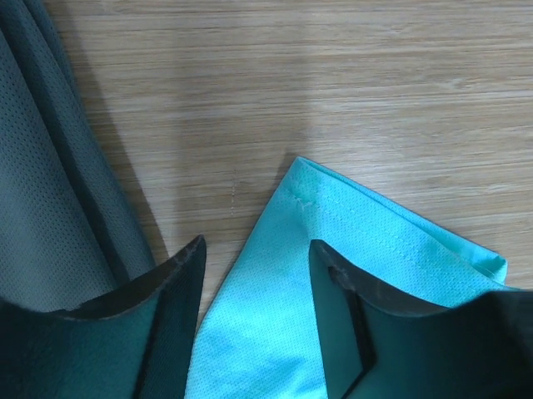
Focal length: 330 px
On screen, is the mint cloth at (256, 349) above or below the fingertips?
Below.
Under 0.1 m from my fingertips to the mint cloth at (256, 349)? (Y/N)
Y.
